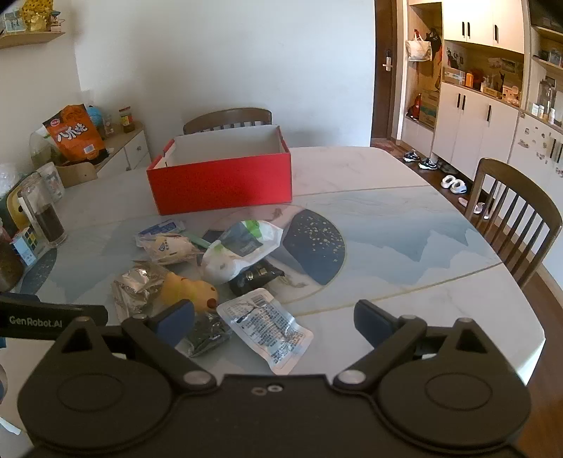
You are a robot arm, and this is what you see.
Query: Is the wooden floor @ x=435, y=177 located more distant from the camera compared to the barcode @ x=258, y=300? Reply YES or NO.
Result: YES
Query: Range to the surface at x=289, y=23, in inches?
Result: 38.3
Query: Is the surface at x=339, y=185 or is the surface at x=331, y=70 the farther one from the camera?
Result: surface at x=331, y=70
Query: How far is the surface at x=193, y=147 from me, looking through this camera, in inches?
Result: 24.8
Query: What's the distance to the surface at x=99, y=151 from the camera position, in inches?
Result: 29.9
